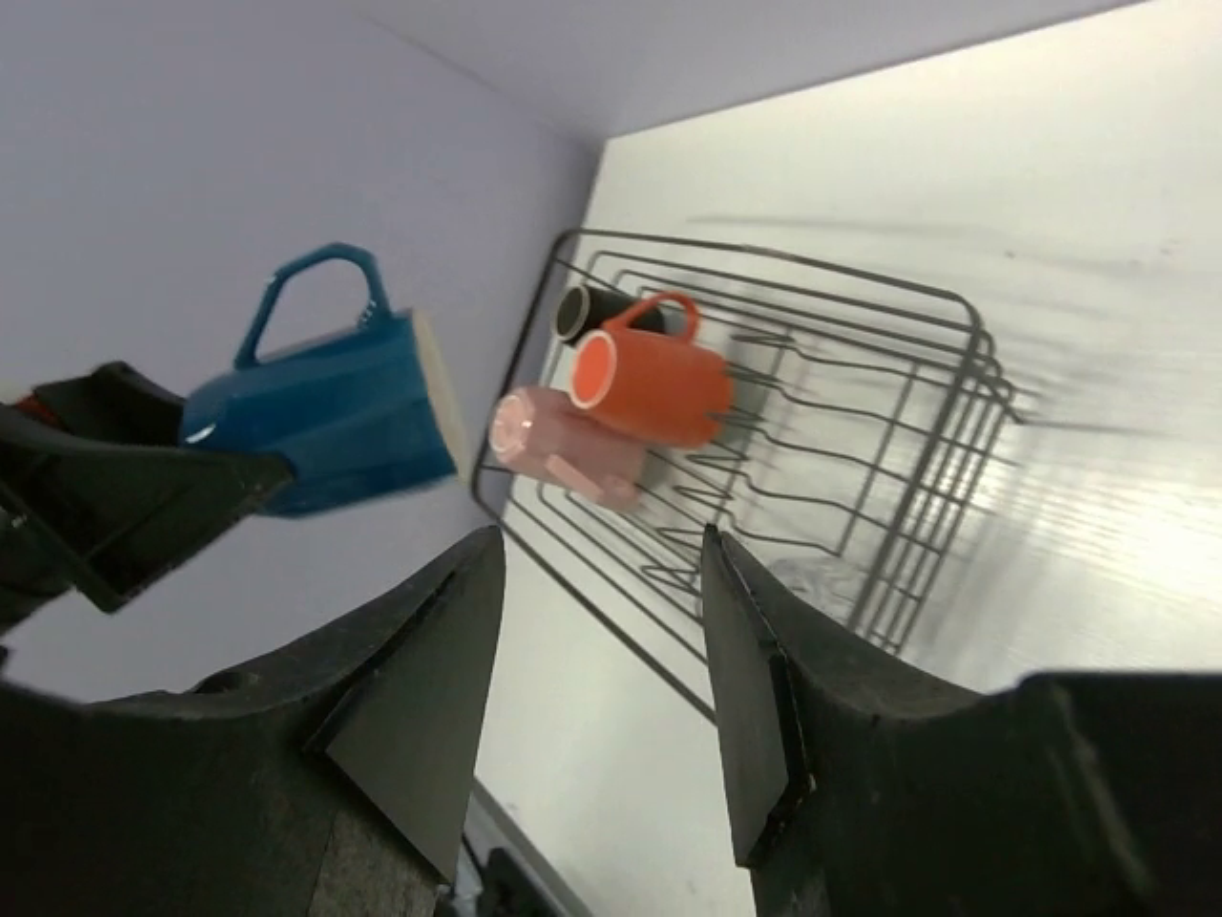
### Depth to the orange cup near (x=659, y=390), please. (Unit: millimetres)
532 millimetres

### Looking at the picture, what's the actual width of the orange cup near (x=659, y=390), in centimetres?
10.6 centimetres

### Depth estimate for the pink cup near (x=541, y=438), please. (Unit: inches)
22.8 inches

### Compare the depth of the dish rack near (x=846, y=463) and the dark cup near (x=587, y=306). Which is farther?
the dark cup

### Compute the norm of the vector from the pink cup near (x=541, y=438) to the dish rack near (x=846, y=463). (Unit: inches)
8.9 inches

